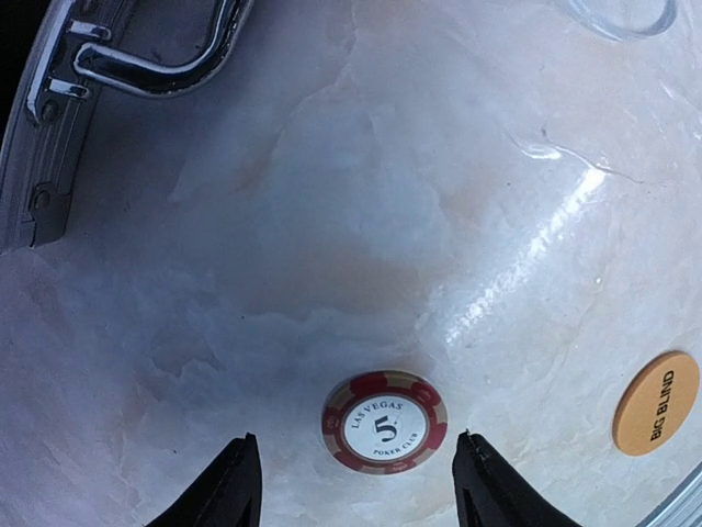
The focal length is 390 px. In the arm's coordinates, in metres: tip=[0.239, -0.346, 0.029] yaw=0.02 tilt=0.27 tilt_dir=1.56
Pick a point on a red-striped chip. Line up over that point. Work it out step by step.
Red-striped chip: pixel (384, 419)
Where the gripper would land: (356, 417)
Error right in the picture ≈ 0.008 m
Error up in the picture ≈ -0.001 m
Picture right, in the arm's axes = (cos(yaw), sin(yaw)) = (cos(0.02), sin(0.02)) = (1.000, 0.020)
Picture up, in the arm's axes = (-sin(yaw), cos(yaw)) = (-0.020, 1.000)
Move = error right × picture right + error up × picture up = 0.008 × (1.000, 0.020) + (-0.001) × (-0.020, 1.000) = (0.008, -0.001) m
New position = tip + move = (0.239, -0.346) + (0.008, -0.001) = (0.247, -0.347) m
Distance to move = √(0.008² + (-0.001)²) = 0.008 m
Lined up to begin with (within 0.02 m)? 0.008 < 0.02, so yes
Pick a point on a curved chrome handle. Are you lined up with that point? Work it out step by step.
Curved chrome handle: pixel (121, 70)
Where the gripper would land: (356, 417)
Error right in the picture ≈ -0.054 m
Error up in the picture ≈ 0.100 m
Picture right, in the arm's axes = (cos(yaw), sin(yaw)) = (cos(0.02), sin(0.02)) = (1.000, 0.020)
Picture up, in the arm's axes = (-sin(yaw), cos(yaw)) = (-0.020, 1.000)
Move = error right × picture right + error up × picture up = -0.054 × (1.000, 0.020) + 0.100 × (-0.020, 1.000) = (-0.056, 0.099) m
New position = tip + move = (0.239, -0.346) + (-0.056, 0.099) = (0.183, -0.247) m
Distance to move = √((-0.056)² + 0.099²) = 0.114 m
Lined up (within 0.02 m)? 0.114 ≥ 0.02, so no
